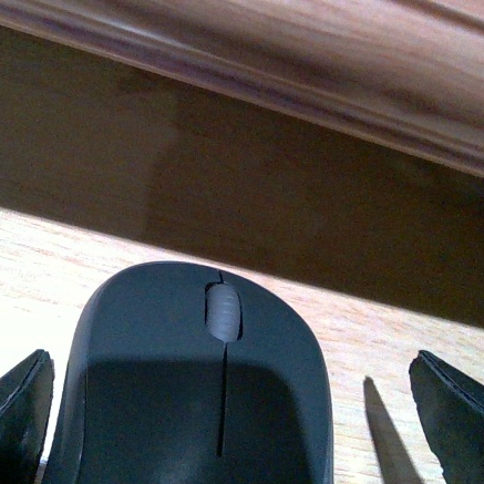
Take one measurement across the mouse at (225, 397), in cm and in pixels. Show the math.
Physical span ~ 5.6 cm
Opposite edges: (62, 397), (329, 397)
Span in the image = 329 - 62 = 267 px
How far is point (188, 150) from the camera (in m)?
0.154
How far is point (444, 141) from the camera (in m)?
0.085
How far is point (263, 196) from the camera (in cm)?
15.2
